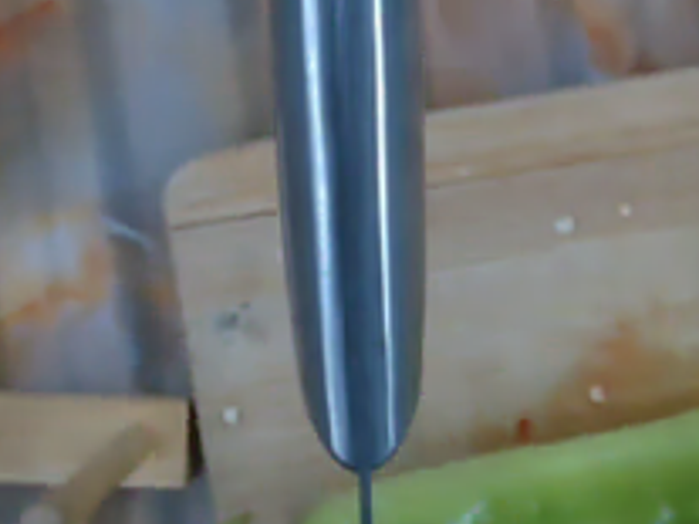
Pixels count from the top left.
> What distance is there between the spot at pixel (177, 245) and the spot at pixel (231, 289)? I need it in mm.
17 mm
> Where along the depth axis is the spot at pixel (231, 289), counting from the camera? I need it in mm.
382 mm
> Need depth of the spot at pixel (177, 245) from the camera. I need it in mm.
383 mm
> What depth would a depth sensor at the camera report for the spot at pixel (585, 346)? I need it in mm.
375 mm
> How far is the spot at pixel (238, 447) from me, looking through this camera? I need it in mm.
383 mm
> depth of the spot at pixel (231, 437)
I need it in mm.
383 mm
